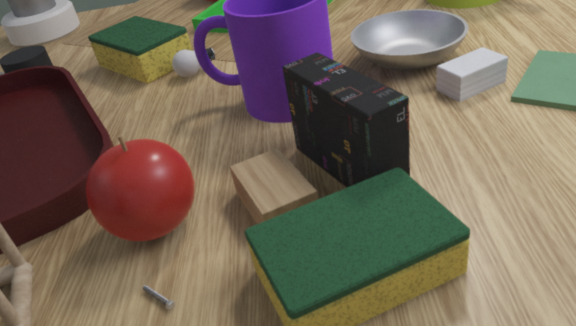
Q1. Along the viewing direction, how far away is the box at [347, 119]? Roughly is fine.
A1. about 29 centimetres

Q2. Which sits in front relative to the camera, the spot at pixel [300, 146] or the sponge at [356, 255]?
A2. the sponge at [356, 255]

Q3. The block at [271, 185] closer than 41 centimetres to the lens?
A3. yes

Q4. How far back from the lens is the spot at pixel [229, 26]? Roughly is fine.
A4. about 39 centimetres

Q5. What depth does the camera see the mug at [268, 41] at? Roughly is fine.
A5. about 37 centimetres

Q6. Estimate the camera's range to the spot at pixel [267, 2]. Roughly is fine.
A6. about 43 centimetres

